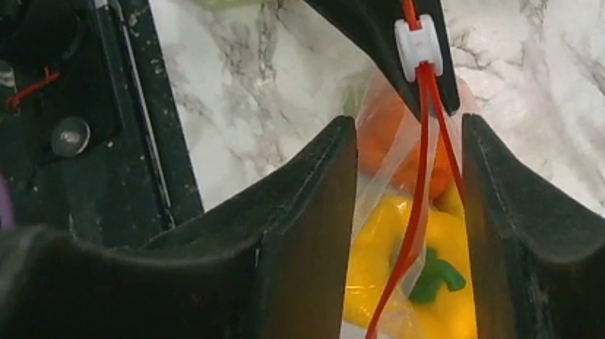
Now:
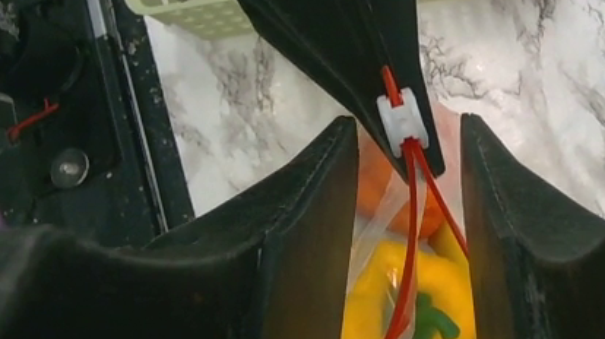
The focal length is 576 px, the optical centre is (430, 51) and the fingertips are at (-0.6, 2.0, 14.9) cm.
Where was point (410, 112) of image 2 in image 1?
[428, 37]
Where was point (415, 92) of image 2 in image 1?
[434, 20]
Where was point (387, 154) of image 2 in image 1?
[400, 85]
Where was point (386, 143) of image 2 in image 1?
[400, 72]
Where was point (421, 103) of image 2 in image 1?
[439, 30]
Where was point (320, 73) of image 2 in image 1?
[334, 7]
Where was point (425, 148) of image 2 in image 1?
[440, 76]
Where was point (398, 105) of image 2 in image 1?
[416, 29]
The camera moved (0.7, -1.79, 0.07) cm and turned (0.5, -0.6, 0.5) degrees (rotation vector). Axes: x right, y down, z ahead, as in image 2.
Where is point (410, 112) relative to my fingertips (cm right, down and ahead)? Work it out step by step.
In image 1: (428, 37)
Lens distortion: small
Corrected for the turn = (428, 37) rotated by (-0.5, 0.6, -0.5) degrees = (434, 42)
Shift in y = 42 − 112 = -70 px
Pixels from centre = 42 − 51 = -9 px
Depth = (focal length × move down − pixels from centre × move ahead) ÷ shift = (576 × (-1.79) − (-9) × 0.07) ÷ (-70) = (-1031.04 − (-0.63)) ÷ (-70) = -1030.41 ÷ (-70) = 14.7 cm
Right of the camera = (x − centre x) × depth ÷ focal length = (410 − 430) × 14.7 ÷ 576 = -0.5 cm
Down from the camera = (y − centre y) × depth ÷ focal length = (112 − 51) × 14.7 ÷ 576 = 1.6 cm
Offset = (right, down, depth) − fingertips = (-0.5, 1.6, 14.7) − (-0.6, 2.0, 14.9) = (0.1, -0.4, -0.2) cm
Between the fingers? yes
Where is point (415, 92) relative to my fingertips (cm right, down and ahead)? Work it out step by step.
In image 1: (434, 20)
Lens distortion: small
Corrected for the turn = (434, 20) rotated by (-0.5, 0.6, -0.5) degrees = (440, 25)
Shift in y = 25 − 92 = -67 px
Pixels from centre = 25 − 51 = -26 px
Depth = (focal length × move down − pixels from centre × move ahead) ÷ shift = (576 × (-1.79) − (-26) × 0.07) ÷ (-67) = (-1031.04 − (-1.82)) ÷ (-67) = -1029.22 ÷ (-67) = 15.4 cm
Right of the camera = (x − centre x) × depth ÷ focal length = (415 − 430) × 15.4 ÷ 576 = -0.4 cm
Down from the camera = (y − centre y) × depth ÷ focal length = (92 − 51) × 15.4 ÷ 576 = 1.1 cm
Offset = (right, down, depth) − fingertips = (-0.4, 1.1, 15.4) − (-0.6, 2.0, 14.9) = (0.2, -0.9, 0.5) cm
Between the fingers? maybe
